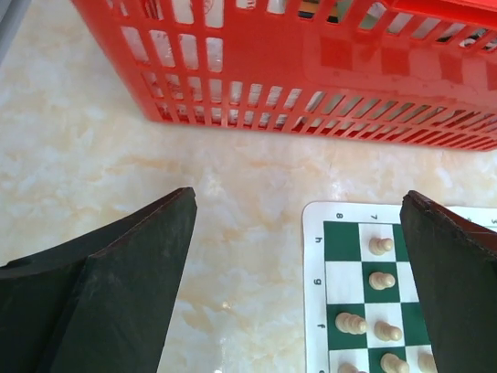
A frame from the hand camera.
Which direction in the image should the board seen at [338, 229] move to be in line with the gripper? Say right or left.
left
In image coordinates, must the cream turned chessmen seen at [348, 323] move up or down to reach the board seen at [338, 229]?
up
Horizontally, is the cream turned chessmen on the left of the gripper? Answer yes or no.
No.
